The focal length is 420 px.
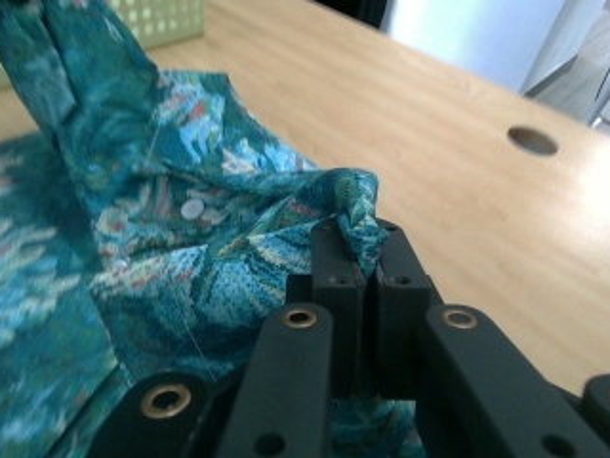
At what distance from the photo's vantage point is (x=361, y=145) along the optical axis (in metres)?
0.359

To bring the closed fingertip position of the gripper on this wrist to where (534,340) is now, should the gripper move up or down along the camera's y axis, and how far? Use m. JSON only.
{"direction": "down", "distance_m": 0.058}

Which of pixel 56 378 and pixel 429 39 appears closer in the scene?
pixel 56 378

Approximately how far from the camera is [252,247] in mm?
99

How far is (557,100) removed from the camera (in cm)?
183.3

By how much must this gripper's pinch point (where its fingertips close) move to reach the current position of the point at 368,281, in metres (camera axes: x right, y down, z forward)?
(0.001, 0.002, -0.027)

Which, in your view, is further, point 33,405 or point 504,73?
point 504,73

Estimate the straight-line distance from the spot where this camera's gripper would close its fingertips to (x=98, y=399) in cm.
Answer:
15.3

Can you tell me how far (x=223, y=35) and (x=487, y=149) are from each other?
0.323 m

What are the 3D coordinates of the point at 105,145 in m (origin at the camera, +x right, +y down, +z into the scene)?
(-0.109, -0.045, 0.229)

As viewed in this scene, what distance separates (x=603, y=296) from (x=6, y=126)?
452 millimetres

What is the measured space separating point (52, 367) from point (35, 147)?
0.178 m

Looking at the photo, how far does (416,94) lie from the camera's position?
0.438 metres

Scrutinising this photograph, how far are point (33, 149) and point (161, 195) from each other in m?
0.140

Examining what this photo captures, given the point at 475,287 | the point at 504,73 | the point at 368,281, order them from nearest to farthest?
the point at 368,281 → the point at 475,287 → the point at 504,73

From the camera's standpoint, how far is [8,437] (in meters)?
0.178

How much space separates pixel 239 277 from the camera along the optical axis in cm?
9.4

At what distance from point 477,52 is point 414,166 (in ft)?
5.346

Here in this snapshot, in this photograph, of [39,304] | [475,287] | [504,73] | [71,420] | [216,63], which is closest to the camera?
[71,420]

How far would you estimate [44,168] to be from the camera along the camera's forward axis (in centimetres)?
29.0

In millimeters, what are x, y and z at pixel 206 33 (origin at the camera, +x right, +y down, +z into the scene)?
(-114, -227, 483)

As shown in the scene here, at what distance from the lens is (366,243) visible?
9.0 centimetres

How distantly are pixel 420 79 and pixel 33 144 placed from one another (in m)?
0.380

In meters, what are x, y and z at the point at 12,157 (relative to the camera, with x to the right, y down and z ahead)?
(-0.205, -0.050, 0.295)

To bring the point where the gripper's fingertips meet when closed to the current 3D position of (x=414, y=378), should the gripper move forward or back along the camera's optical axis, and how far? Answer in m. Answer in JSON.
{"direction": "back", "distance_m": 0.036}

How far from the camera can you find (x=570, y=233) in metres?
0.310

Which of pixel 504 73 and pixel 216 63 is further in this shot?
pixel 504 73
